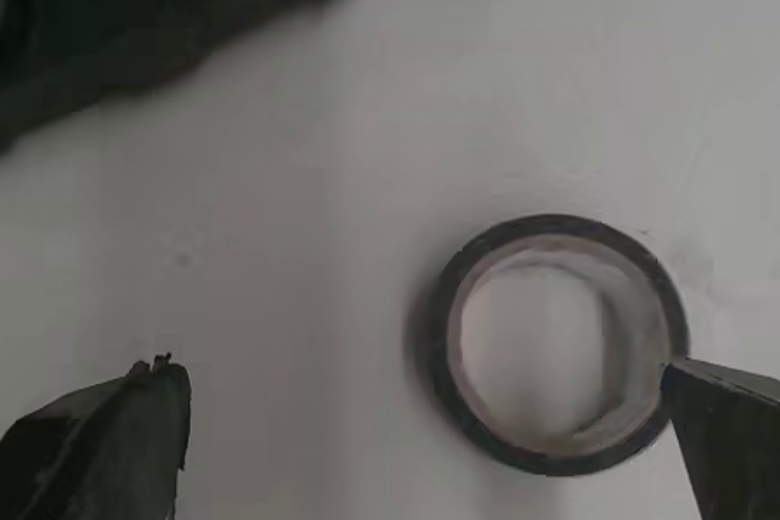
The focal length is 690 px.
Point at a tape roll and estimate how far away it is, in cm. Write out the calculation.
Location: (636, 290)
Edge pixels: (516, 466), (589, 220)
Size in the image = √((589 - 516)² + (466 - 220)²) = 257 px
Actual size ≈ 4.9 cm
Distance = focal length × actual size / size in the image = 690 × 4.9 / 257 = 13.2 cm
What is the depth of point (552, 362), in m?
0.141
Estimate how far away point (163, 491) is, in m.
0.089
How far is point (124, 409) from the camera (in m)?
0.077
